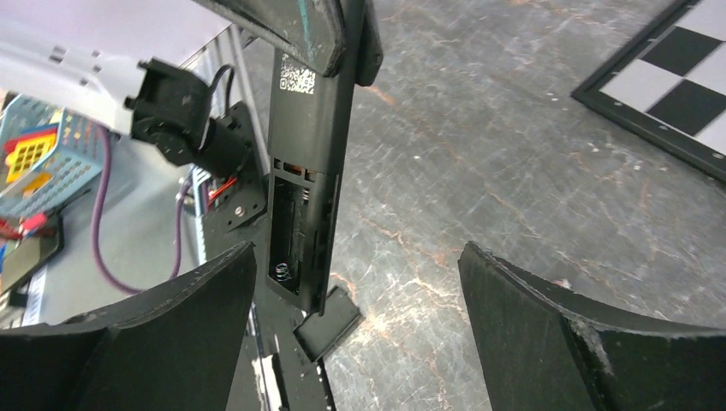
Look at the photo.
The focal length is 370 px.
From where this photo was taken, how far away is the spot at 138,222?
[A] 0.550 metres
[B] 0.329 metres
A
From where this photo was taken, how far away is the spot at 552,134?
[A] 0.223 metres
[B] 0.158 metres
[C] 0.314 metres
C
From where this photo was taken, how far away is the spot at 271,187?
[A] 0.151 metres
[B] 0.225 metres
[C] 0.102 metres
A
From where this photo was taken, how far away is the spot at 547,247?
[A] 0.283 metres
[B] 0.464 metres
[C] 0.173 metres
A
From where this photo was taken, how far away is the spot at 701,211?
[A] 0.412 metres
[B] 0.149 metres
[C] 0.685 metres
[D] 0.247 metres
D
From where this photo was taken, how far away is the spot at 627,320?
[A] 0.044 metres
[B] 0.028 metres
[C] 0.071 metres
C
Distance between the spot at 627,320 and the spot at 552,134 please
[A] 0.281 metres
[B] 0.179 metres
A
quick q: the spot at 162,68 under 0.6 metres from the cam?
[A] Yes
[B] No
A
